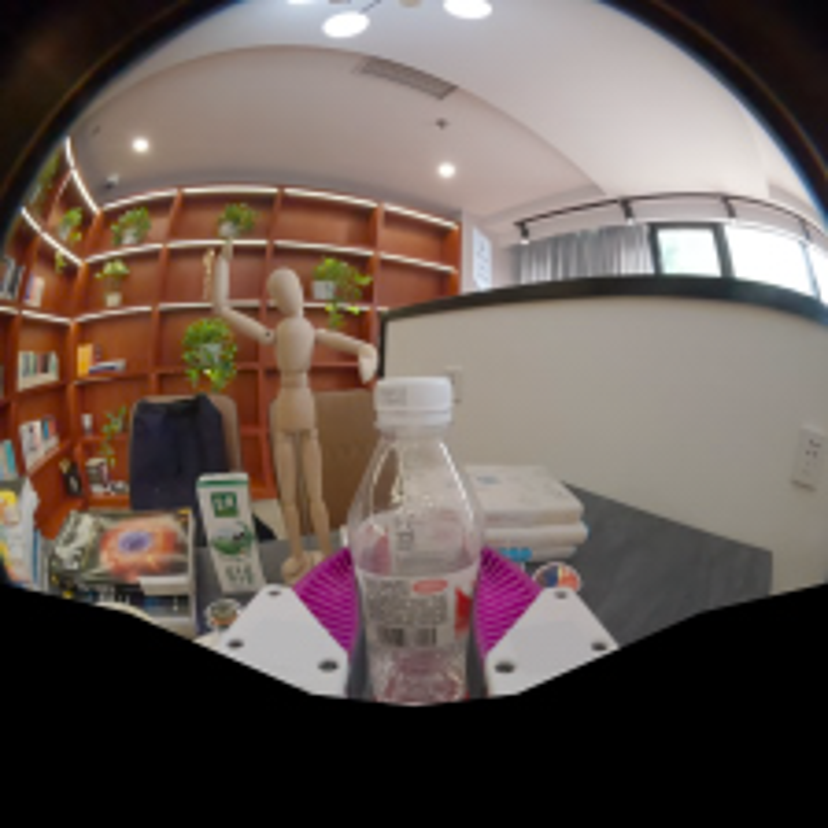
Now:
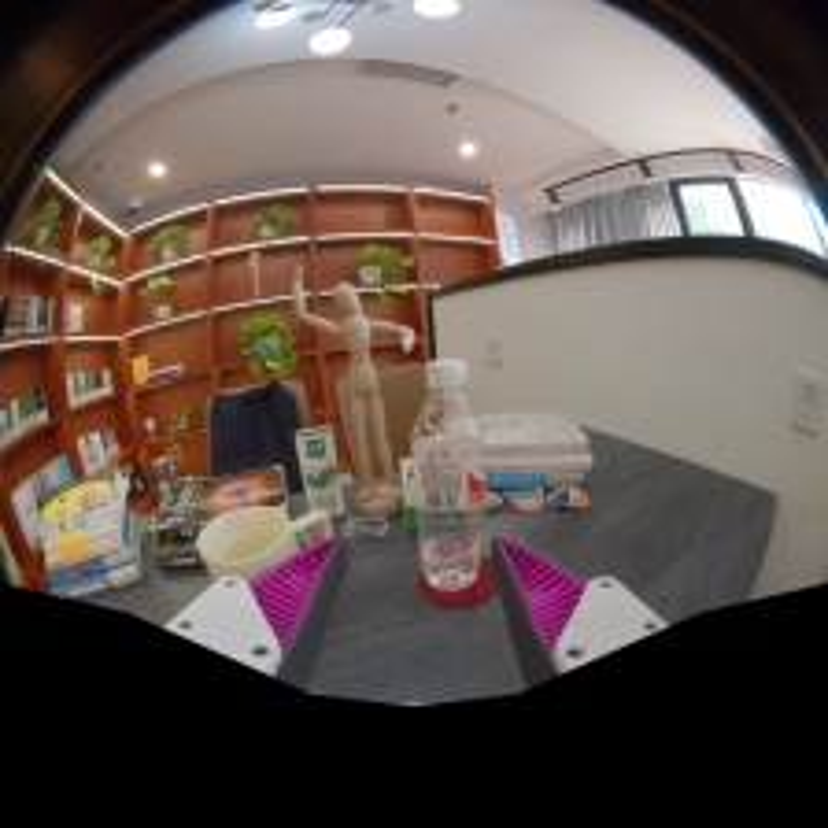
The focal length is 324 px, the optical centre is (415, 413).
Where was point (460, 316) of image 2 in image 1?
[416, 342]
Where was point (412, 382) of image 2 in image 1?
[357, 416]
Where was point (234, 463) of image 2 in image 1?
[153, 484]
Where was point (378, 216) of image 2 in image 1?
[342, 229]
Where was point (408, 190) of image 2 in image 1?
[377, 206]
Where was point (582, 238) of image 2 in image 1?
[547, 274]
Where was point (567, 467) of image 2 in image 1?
[556, 540]
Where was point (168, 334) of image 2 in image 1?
[114, 325]
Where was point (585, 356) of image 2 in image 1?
[564, 400]
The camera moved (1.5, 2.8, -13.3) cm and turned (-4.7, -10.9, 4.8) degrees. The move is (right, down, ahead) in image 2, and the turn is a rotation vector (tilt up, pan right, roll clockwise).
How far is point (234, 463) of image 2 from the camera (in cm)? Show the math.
In image 1: (153, 484)
Lens distortion: too large to triangulate
Estimated depth ≈ 89.5 cm
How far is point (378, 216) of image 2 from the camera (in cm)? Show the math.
In image 1: (342, 229)
Lens distortion: too large to triangulate
Estimated depth ≈ 226.5 cm
